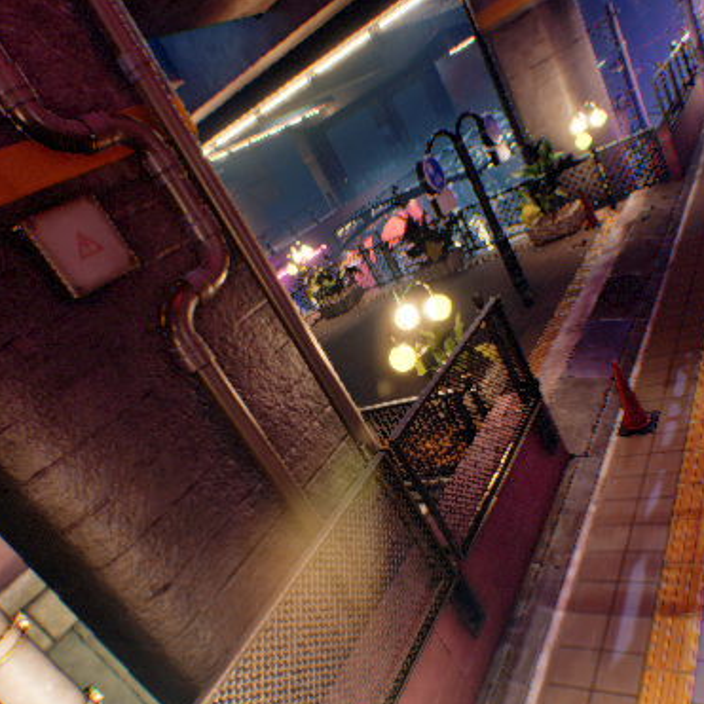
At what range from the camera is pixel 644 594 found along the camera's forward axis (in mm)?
4631

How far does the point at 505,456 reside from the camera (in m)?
5.27

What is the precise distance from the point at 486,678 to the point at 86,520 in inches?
130

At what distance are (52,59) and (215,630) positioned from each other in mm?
4483

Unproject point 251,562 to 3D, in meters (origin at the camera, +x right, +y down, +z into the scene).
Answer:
(-0.85, 1.82, 5.07)

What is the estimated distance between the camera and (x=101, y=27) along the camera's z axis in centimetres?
497

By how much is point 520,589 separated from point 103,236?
4.54m

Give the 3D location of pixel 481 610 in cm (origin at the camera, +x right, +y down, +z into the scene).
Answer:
(104, 209, 465)

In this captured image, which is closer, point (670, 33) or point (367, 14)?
point (367, 14)

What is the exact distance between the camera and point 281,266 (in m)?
36.7

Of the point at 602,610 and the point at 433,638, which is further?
the point at 602,610

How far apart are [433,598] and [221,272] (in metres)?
3.07

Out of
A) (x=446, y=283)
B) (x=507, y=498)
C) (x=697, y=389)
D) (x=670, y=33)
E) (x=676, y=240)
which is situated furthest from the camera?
(x=670, y=33)

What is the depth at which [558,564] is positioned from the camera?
211 inches

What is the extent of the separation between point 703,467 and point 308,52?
627 inches

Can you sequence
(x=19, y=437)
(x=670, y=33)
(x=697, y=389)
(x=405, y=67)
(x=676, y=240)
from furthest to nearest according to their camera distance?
(x=405, y=67)
(x=670, y=33)
(x=676, y=240)
(x=697, y=389)
(x=19, y=437)

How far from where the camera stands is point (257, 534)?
5.18 metres

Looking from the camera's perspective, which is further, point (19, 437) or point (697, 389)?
point (697, 389)

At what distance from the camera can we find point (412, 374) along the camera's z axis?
36.2 feet

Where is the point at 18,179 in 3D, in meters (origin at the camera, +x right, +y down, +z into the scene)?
(-2.26, -1.14, 4.38)

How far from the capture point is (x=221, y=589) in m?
4.80

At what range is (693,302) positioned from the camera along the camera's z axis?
333 inches

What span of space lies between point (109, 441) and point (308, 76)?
55.3ft
